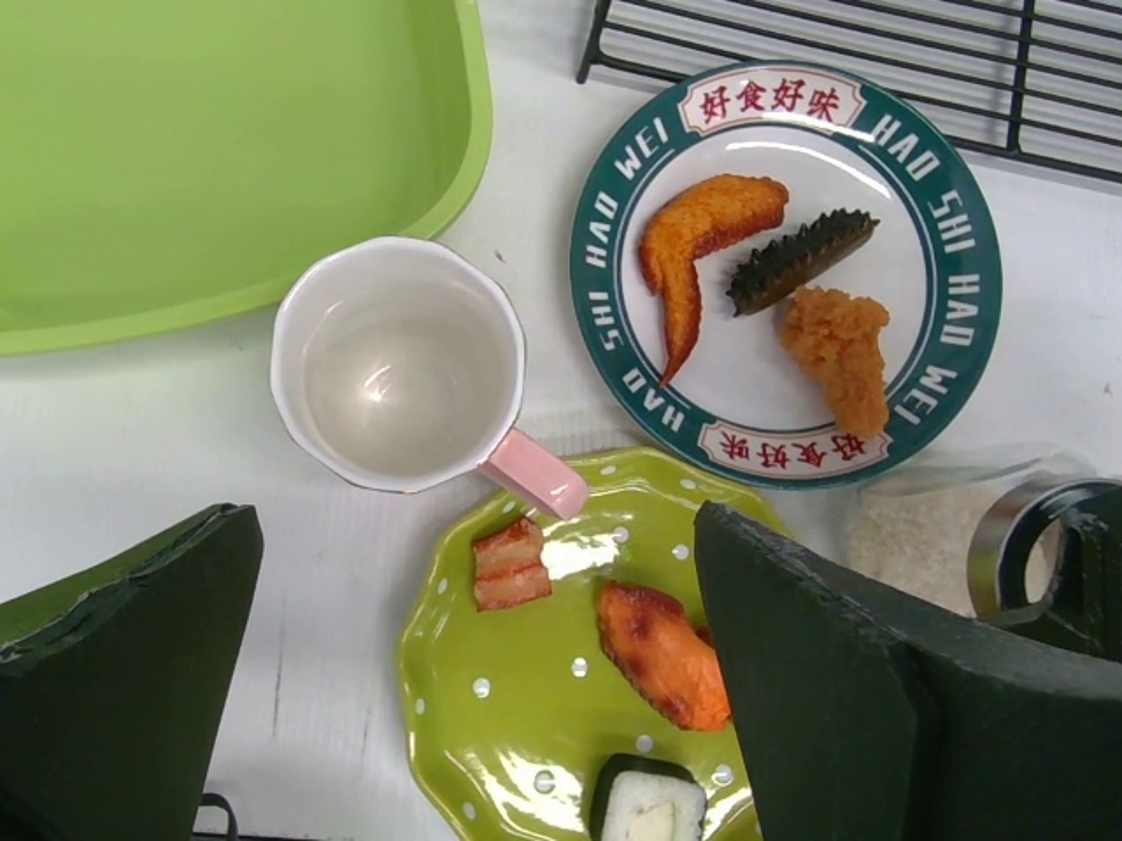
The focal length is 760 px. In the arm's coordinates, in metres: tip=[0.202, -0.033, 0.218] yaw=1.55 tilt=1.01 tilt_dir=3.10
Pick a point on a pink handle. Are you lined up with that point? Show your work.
Pink handle: at (525, 468)
Spot straight below the gripper: (462, 525)
Gap right in the image: about 0.020 m
Gap up in the image: about 0.018 m
Image right, in the arm's axes = (cos(yaw), sin(yaw)) = (cos(1.55), sin(1.55)) = (0.021, 1.000)
Image up, in the arm's axes = (-sin(yaw), cos(yaw)) = (-1.000, 0.021)
Move = gap right * image right + gap up * image up = 0.020 * (0.021, 1.000) + 0.018 * (-1.000, 0.021) = (-0.018, 0.020) m
Goal = tip + move = (0.202, -0.033) + (-0.018, 0.020) = (0.184, -0.013) m
Length of the move = sqrt((-0.018)^2 + 0.020^2) = 0.027 m
Lined up (within 0.02 m)? 0.027 >= 0.02, so no
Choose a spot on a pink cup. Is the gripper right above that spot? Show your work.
Pink cup: at (397, 354)
Spot straight below the gripper: (462, 525)
Gap right in the image: about -0.030 m
Gap up in the image: about 0.074 m
Image right, in the arm's axes = (cos(yaw), sin(yaw)) = (cos(1.55), sin(1.55)) = (0.021, 1.000)
Image up, in the arm's axes = (-sin(yaw), cos(yaw)) = (-1.000, 0.021)
Move = gap right * image right + gap up * image up = -0.030 * (0.021, 1.000) + 0.074 * (-1.000, 0.021) = (-0.075, -0.028) m
Goal = tip + move = (0.202, -0.033) + (-0.075, -0.028) = (0.127, -0.061) m
Length of the move = sqrt((-0.075)^2 + (-0.028)^2) = 0.080 m
Lined up (within 0.02 m)? 0.080 >= 0.02, so no
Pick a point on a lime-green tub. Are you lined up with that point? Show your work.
Lime-green tub: at (55, 174)
Spot straight below the gripper: (462, 525)
Gap right in the image: about -0.198 m
Gap up in the image: about 0.166 m
Image right, in the arm's axes = (cos(yaw), sin(yaw)) = (cos(1.55), sin(1.55)) = (0.021, 1.000)
Image up, in the arm's axes = (-sin(yaw), cos(yaw)) = (-1.000, 0.021)
Move = gap right * image right + gap up * image up = -0.198 * (0.021, 1.000) + 0.166 * (-1.000, 0.021) = (-0.170, -0.195) m
Goal = tip + move = (0.202, -0.033) + (-0.170, -0.195) = (0.032, -0.228) m
Length of the move = sqrt((-0.170)^2 + (-0.195)^2) = 0.259 m
Lined up (within 0.02 m)? 0.259 >= 0.02, so no
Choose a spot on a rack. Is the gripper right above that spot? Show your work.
Rack: at (1063, 86)
Spot straight below the gripper: (462, 525)
Gap right in the image: about 0.303 m
Gap up in the image: about 0.222 m
Image right, in the arm's axes = (cos(yaw), sin(yaw)) = (cos(1.55), sin(1.55)) = (0.021, 1.000)
Image up, in the arm's axes = (-sin(yaw), cos(yaw)) = (-1.000, 0.021)
Move = gap right * image right + gap up * image up = 0.303 * (0.021, 1.000) + 0.222 * (-1.000, 0.021) = (-0.216, 0.308) m
Goal = tip + move = (0.202, -0.033) + (-0.216, 0.308) = (-0.014, 0.275) m
Length of the move = sqrt((-0.216)^2 + 0.308^2) = 0.376 m
Lined up (within 0.02 m)? 0.376 >= 0.02, so no
